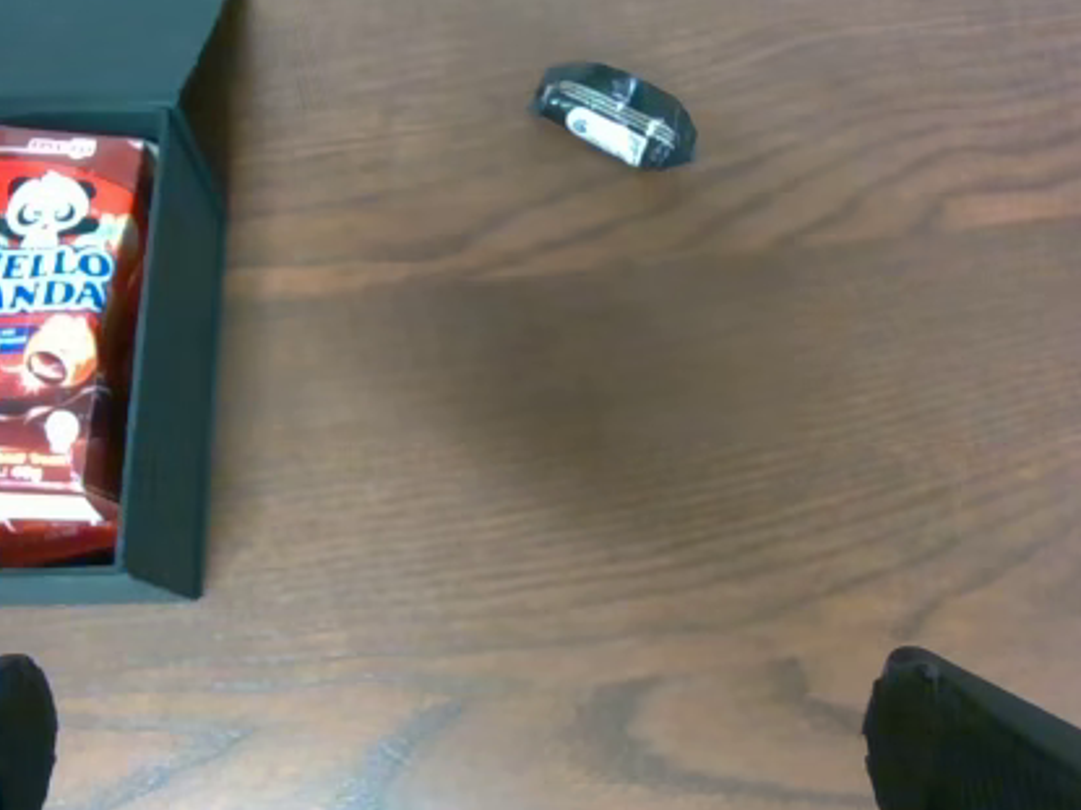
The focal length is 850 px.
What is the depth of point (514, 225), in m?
0.40
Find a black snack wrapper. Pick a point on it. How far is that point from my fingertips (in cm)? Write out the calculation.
Where the fingertips would meet: at (451, 718), depth ≈ 9.5 cm
Black snack wrapper: at (613, 110), depth ≈ 39.5 cm
Forward = object depth - fingertip depth = 39.5 - 9.5 = 30.0 cm
Right of the fingertips ≈ 7.5 cm
Down from the fingertips ≈ -17.4 cm
Total distance = sqrt(forward^2 + right^2 + down^2) = sqrt(30.0^2 + 7.5^2 + (-17.4)^2) = 35.5 cm
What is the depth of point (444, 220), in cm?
40.0
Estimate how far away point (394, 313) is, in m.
0.38
